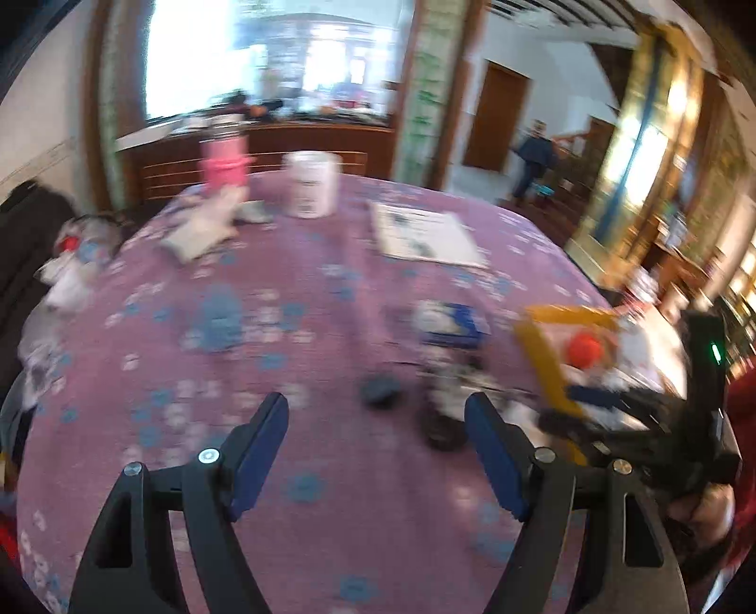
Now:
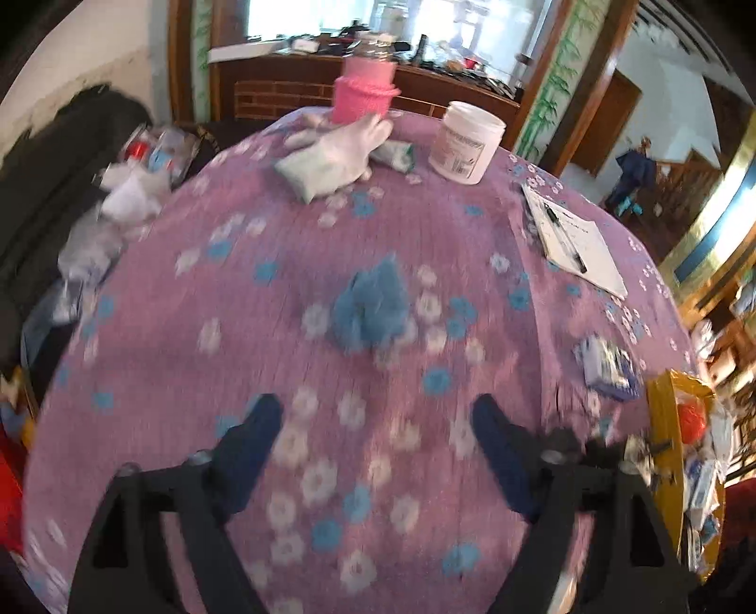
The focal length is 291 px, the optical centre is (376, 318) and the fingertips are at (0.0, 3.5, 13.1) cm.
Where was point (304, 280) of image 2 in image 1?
[185, 316]
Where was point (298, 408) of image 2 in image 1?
[181, 394]
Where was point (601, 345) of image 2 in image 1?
[427, 306]
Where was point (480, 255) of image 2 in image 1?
[314, 269]
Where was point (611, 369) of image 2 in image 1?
[442, 323]
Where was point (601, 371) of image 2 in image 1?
[425, 327]
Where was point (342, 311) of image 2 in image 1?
[207, 330]
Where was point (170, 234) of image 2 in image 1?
[100, 306]
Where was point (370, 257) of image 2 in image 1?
[228, 291]
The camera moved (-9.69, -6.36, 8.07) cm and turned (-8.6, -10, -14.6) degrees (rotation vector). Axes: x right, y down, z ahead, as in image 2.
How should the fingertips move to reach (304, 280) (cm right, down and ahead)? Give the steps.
In image 1: (185, 316)
Lens distortion: too large to triangulate
Depth by eye: about 22.2 cm
Right of the camera = (x - centre x) * depth / focal length = (304 - 376) * 22.2 / 291 = -5.5 cm
Down from the camera = (y - centre y) * depth / focal length = (280 - 318) * 22.2 / 291 = -2.9 cm
From the fingertips = (right, down, depth) - fingertips = (-5.5, -2.9, 22.2) - (0.0, 3.5, 13.1) = (-5.5, -6.4, 9.1) cm
Between the fingers? no
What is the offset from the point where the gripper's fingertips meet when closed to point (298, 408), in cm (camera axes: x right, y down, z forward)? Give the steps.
In image 1: (181, 394)
Lens distortion: significant, but it mostly cancels in the depth
Corrected for the turn = (181, 394) rotated by (8.6, 10, 14.6) degrees = (243, 305)
Disparity in y = 305 - 408 = -103 px
Pixels from centre = 305 - 318 = -13 px
Depth = (focal length * move down - pixels from centre * move ahead) / disparity = (291 * (-6.36) - (-13) * 8.07) / (-103) = (-1850.76 - (-104.91)) / (-103) = -1745.85 / (-103) = 16.9 cm
Right of the camera: about -4.8 cm
Down from the camera: about 5.6 cm
From the fingertips = (right, down, depth) - fingertips = (-4.8, 5.6, 16.9) - (0.0, 3.5, 13.1) = (-4.8, 2.1, 3.8) cm
Between the fingers? no
